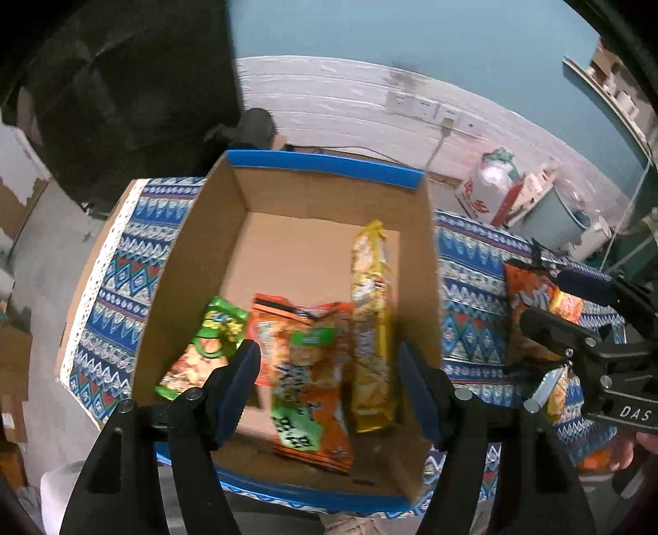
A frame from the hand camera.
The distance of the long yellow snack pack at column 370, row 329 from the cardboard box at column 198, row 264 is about 18.5 centimetres.
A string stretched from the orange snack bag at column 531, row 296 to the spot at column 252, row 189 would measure 39.0 centimetres.
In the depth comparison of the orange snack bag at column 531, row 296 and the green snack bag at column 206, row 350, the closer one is the green snack bag.
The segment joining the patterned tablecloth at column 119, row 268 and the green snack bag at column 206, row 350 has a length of 25.3 centimetres.
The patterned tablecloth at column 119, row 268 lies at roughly 29.7 centimetres from the camera.
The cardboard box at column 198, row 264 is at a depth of 23.5 centimetres.
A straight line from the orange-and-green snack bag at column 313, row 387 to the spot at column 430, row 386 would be 13.0 centimetres long.
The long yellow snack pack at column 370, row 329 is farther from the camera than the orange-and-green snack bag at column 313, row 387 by 4.6 centimetres.
